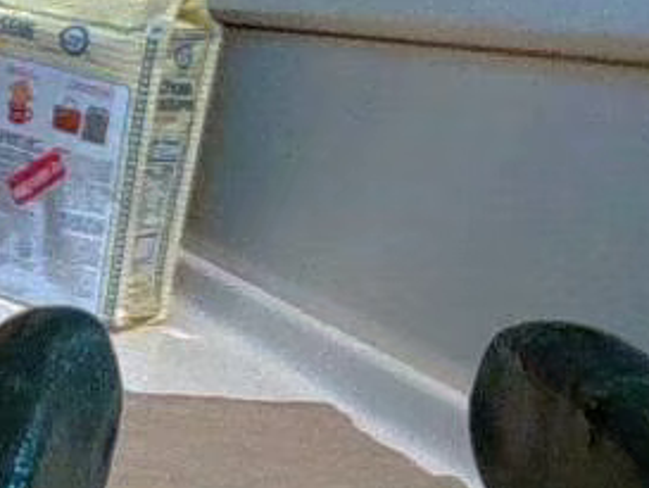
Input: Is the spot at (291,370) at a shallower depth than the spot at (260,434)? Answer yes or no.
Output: no
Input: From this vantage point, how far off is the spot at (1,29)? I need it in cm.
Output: 50.9
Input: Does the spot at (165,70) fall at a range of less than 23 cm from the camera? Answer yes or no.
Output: no
